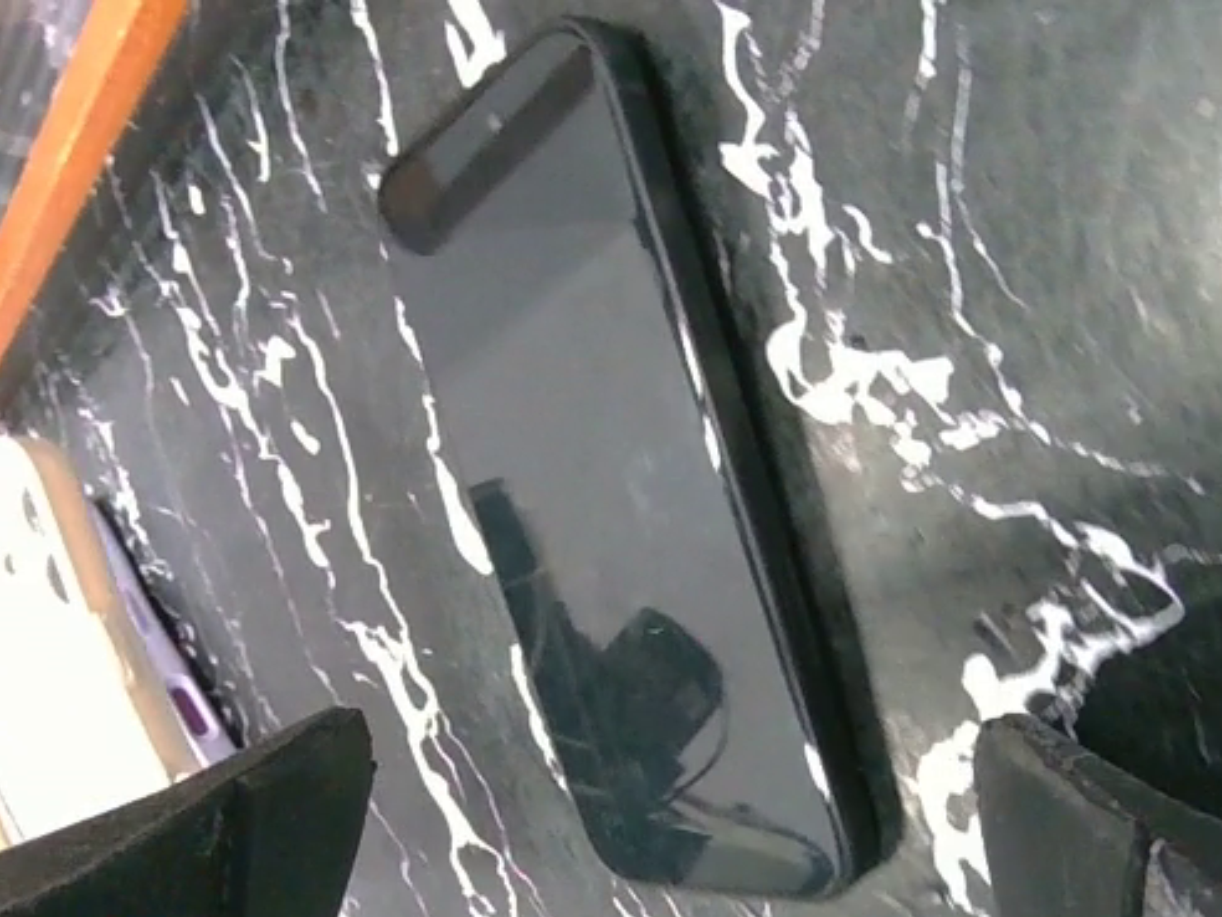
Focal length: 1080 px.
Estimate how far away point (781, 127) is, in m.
0.15
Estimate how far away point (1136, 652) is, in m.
0.14
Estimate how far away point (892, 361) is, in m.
0.15
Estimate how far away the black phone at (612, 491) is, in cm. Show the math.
Physical size ≈ 14.8 cm
Endpoints: (485, 81), (736, 893)
Size in pixels = √((736 − 485)² + (893 − 81)²) = 850 px
Distance = focal length × physical size / size in pixels = 1080 × 14.8 / 850 = 18.8 cm
